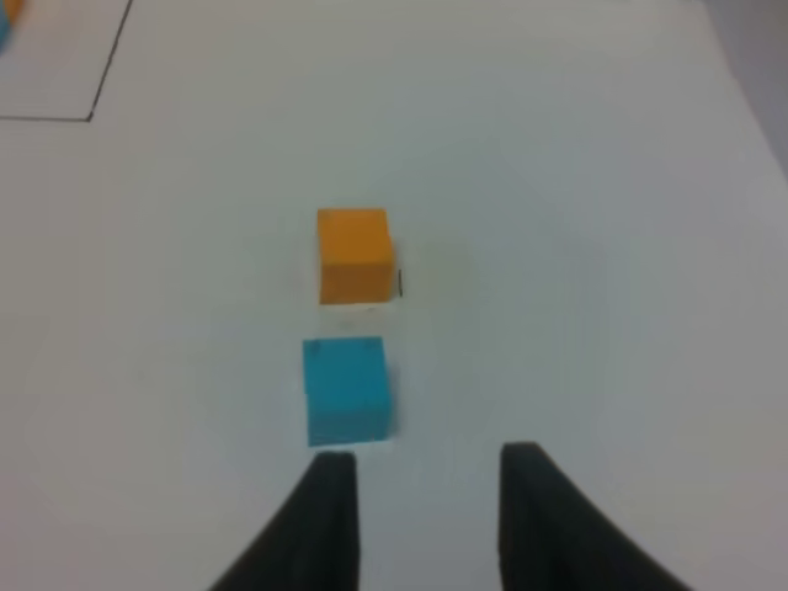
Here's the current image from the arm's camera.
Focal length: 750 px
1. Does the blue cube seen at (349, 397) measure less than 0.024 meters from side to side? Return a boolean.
False
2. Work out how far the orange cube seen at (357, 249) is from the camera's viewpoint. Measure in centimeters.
40.9 centimeters.
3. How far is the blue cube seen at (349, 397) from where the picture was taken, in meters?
0.359 meters.
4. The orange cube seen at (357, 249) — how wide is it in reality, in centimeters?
4.0 centimeters.
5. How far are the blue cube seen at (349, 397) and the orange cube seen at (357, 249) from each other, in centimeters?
8.9 centimeters.
